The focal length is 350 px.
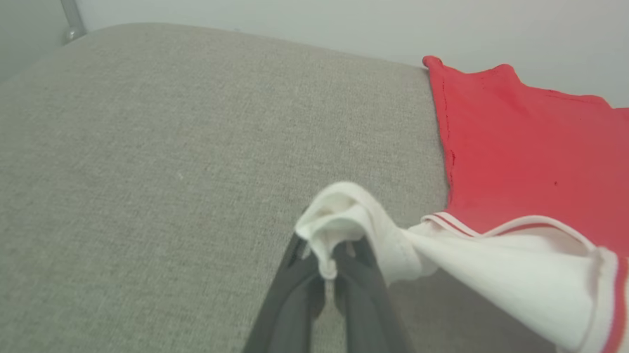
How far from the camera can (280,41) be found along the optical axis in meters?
0.407

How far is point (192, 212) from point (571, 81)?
618mm

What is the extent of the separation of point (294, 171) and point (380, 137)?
80 mm

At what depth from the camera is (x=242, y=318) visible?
165mm

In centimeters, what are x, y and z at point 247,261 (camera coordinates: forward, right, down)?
(18.6, -3.5, 4.5)

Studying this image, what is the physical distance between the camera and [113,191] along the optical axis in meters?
0.213

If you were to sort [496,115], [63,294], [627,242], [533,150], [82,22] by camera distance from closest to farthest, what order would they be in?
[63,294], [627,242], [533,150], [496,115], [82,22]

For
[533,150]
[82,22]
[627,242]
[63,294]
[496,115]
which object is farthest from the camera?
[82,22]

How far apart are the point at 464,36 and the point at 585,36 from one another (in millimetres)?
181

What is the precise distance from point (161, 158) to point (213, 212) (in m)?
0.060

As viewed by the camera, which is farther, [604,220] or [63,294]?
[604,220]

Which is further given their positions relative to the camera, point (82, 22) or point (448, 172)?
point (82, 22)

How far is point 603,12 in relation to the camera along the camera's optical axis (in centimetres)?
46.5

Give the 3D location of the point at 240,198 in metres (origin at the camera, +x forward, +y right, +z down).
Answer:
(0.216, -0.046, 0.014)

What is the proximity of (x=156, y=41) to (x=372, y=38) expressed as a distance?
320mm

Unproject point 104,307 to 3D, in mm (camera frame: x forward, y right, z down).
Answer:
(163, -97, 61)

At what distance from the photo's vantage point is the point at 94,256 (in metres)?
0.182

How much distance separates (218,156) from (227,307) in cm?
10.9

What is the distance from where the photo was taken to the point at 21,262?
0.176 metres

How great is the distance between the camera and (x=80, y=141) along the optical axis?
0.245 m

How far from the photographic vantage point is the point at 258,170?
23.4cm

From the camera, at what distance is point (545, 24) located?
0.491 meters

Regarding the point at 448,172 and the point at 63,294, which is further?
the point at 448,172
